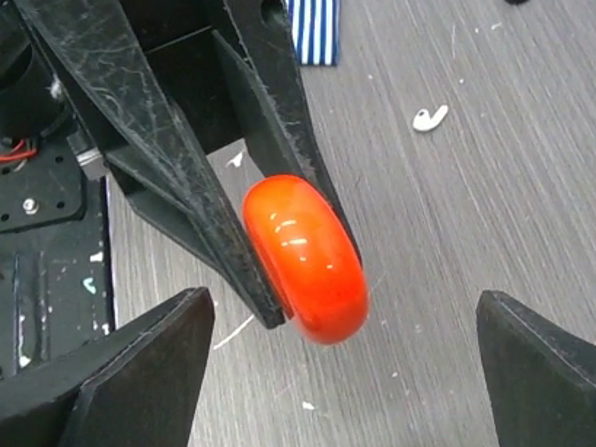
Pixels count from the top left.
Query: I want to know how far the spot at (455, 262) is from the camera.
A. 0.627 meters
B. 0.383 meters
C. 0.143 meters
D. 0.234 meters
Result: B
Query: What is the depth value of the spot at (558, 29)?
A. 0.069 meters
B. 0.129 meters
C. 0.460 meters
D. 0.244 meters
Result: C
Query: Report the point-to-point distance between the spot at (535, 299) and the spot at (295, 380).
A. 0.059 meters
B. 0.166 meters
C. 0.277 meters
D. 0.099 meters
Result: B
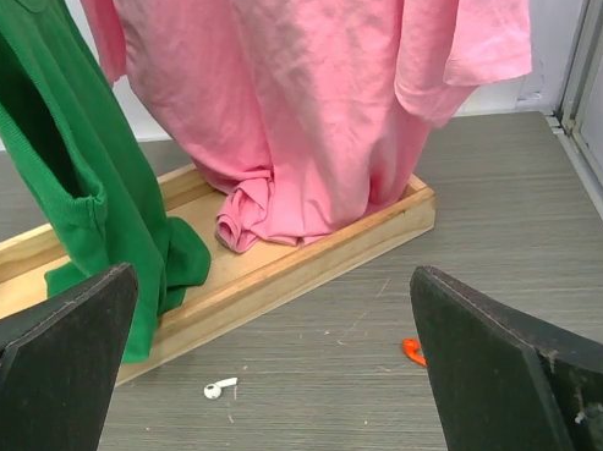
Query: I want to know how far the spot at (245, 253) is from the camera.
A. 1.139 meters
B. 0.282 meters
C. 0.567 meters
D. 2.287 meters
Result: C
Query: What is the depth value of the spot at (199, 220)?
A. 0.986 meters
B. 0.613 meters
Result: B
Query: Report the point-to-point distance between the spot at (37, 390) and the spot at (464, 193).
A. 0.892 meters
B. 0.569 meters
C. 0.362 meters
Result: B
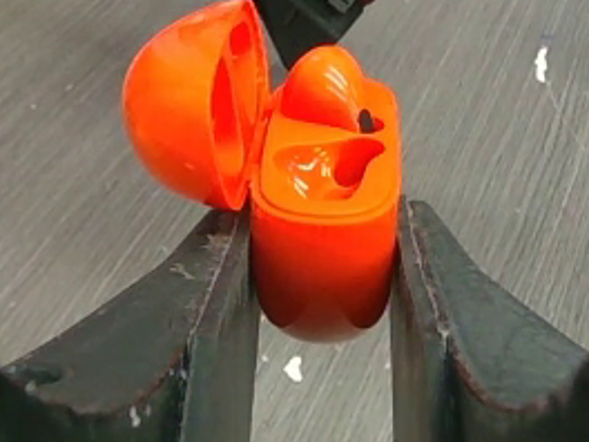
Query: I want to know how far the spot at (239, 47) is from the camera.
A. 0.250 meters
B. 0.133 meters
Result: B
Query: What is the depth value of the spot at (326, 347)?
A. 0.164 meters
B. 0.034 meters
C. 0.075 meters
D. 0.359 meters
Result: D
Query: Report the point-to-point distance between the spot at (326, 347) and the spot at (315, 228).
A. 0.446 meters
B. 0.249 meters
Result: B
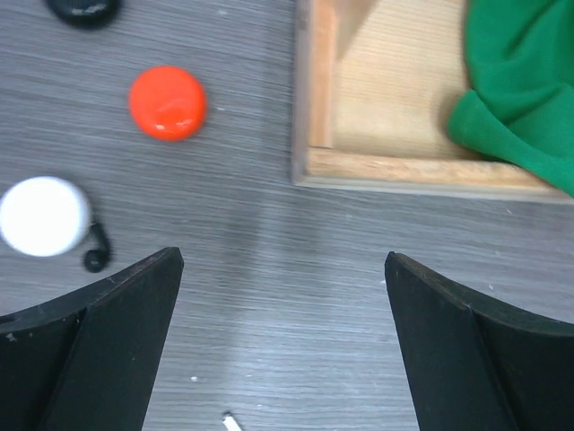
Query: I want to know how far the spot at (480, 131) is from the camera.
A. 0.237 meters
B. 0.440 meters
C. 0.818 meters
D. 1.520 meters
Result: A
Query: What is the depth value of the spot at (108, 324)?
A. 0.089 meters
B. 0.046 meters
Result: A
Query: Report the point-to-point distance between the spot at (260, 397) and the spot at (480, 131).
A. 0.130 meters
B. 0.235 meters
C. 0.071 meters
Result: B
